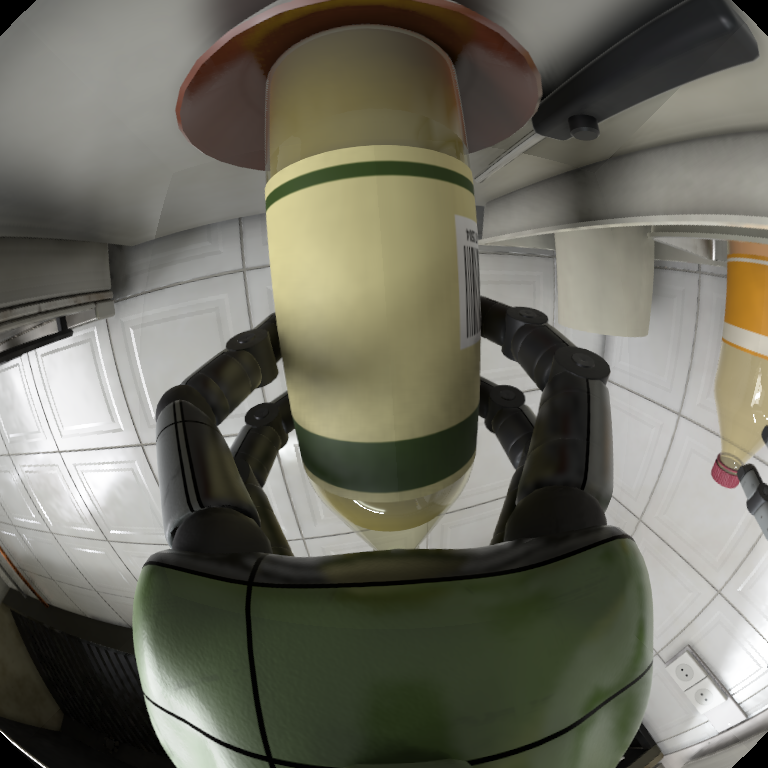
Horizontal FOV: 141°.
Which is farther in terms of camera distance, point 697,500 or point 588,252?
point 697,500

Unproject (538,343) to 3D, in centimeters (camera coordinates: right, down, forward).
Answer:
(4.8, -1.3, 8.8)

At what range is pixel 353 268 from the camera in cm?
7.6

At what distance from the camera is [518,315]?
0.102 metres

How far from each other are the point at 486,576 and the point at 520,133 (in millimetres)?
245

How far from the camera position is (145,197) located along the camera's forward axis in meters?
0.178

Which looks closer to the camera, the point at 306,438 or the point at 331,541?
the point at 306,438

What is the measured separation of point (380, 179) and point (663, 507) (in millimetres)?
675

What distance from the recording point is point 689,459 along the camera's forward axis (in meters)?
0.336

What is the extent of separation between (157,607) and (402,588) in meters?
0.031

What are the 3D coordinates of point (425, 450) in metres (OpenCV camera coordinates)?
(0.013, 0.021, 0.096)

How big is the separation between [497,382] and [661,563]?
0.518 metres

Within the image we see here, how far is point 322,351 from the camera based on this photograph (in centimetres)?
8.7

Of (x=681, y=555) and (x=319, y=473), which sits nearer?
(x=319, y=473)

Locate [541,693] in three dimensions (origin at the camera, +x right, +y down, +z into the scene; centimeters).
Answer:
(1.5, 3.0, 1.7)

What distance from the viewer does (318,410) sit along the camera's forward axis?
0.095 metres

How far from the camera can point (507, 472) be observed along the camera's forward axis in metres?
0.575

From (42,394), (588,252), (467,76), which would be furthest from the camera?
(42,394)

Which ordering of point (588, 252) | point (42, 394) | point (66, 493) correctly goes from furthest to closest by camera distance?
point (66, 493)
point (42, 394)
point (588, 252)

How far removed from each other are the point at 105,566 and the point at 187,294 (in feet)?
2.438

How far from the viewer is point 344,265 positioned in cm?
7.6

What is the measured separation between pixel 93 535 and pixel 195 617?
0.839 metres

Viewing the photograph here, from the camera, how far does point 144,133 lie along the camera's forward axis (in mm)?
93
